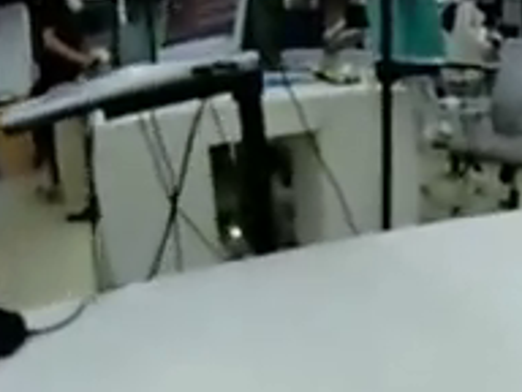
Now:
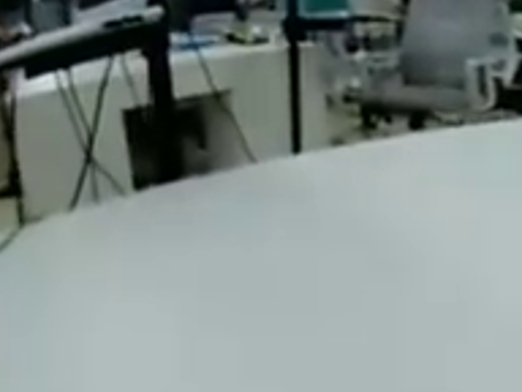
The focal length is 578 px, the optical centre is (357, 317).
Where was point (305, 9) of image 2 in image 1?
[399, 53]
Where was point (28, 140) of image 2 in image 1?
[106, 178]
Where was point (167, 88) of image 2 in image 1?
[258, 131]
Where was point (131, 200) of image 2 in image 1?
[215, 271]
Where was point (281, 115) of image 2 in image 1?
[372, 158]
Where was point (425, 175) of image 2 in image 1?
out of view
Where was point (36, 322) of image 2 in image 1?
out of view
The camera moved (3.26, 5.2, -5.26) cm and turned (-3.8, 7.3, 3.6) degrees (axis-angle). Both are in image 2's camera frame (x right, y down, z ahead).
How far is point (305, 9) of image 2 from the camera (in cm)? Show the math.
In image 1: (399, 53)
Lens distortion: too large to triangulate
Depth by eye ≈ 167.1 cm
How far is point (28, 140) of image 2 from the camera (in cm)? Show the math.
In image 1: (106, 178)
Lens distortion: too large to triangulate
Depth by eye ≈ 167.8 cm
